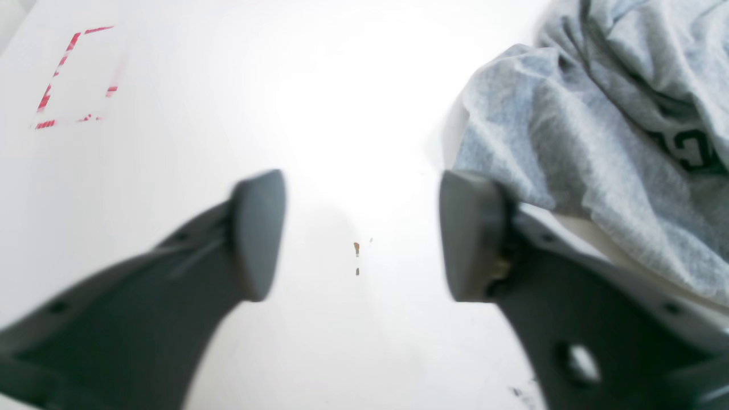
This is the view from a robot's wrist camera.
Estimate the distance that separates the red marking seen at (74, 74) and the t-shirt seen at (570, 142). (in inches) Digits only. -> 18.9
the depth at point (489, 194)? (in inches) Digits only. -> 3.2
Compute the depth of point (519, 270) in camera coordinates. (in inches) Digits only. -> 3.1
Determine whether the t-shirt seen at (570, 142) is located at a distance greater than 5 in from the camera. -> yes
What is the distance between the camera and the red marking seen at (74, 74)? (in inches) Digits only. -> 12.9
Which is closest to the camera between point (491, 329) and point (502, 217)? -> point (502, 217)
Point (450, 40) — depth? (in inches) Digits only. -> 11.3
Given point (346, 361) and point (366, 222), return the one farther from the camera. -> point (366, 222)
